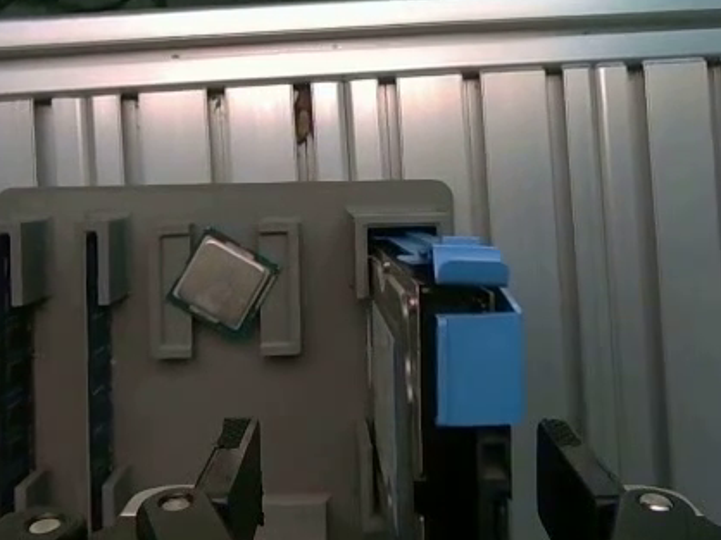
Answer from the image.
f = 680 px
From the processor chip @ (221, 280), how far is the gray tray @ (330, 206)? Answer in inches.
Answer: 2.3 in
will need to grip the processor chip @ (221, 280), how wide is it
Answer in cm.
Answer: 3.5 cm
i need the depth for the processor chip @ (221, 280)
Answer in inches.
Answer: 11.6 in
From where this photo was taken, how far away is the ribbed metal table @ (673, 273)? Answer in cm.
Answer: 32.7 cm
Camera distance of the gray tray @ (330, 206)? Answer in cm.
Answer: 31.0 cm
